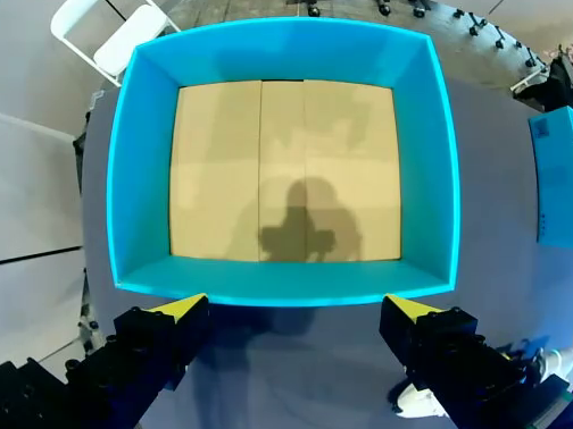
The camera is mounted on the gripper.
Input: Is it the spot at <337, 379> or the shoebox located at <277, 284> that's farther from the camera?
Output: spot at <337, 379>
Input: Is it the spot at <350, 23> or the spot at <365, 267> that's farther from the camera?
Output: spot at <365, 267>
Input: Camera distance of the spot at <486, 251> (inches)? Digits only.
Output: 13.1
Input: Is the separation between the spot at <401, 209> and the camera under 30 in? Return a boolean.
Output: True
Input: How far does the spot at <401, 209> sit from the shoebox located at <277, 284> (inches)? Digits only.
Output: 8.5
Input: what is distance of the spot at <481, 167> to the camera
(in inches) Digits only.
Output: 13.0
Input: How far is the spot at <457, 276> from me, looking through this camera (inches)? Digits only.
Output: 13.3
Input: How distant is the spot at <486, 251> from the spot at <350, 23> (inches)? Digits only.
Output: 17.3
